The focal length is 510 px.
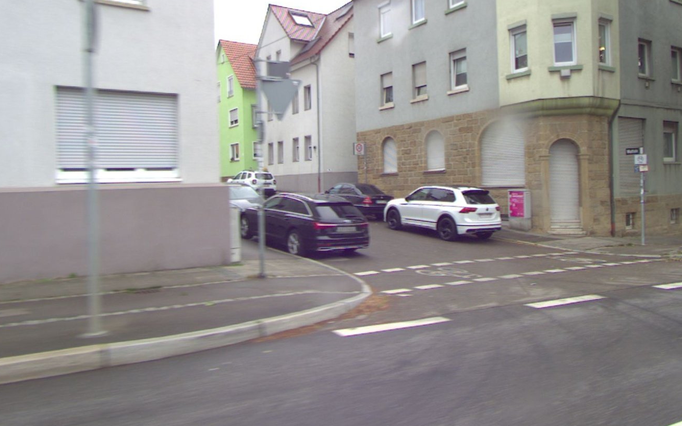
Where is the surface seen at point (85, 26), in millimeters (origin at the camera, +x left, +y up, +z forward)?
(2449, 1713, 4809)

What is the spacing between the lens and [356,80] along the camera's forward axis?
26752mm

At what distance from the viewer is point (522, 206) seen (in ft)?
59.4

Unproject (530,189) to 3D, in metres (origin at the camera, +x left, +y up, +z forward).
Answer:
(-6.68, 0.81, 18.16)

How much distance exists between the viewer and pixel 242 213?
15067 mm

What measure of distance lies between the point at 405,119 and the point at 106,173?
16090 mm

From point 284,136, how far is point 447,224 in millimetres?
19763

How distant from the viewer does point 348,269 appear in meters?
10.4

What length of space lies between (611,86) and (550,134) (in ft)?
8.64

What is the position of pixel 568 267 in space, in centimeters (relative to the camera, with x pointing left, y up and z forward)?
(-458, -104, 1046)

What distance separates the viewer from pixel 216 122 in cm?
1049

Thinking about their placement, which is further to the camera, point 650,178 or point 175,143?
point 650,178

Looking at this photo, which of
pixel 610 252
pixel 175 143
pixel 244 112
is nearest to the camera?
pixel 175 143

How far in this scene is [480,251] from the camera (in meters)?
13.3

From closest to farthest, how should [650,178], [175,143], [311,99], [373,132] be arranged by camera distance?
[175,143]
[650,178]
[373,132]
[311,99]

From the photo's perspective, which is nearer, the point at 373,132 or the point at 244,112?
the point at 373,132

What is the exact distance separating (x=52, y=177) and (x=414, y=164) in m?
16.8

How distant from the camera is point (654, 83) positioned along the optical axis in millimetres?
19975

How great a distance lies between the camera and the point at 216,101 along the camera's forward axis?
10.3m

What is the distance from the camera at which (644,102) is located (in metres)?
19.6

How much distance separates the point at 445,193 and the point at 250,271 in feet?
28.6

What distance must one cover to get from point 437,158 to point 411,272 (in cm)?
1319

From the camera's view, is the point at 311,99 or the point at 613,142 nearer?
the point at 613,142
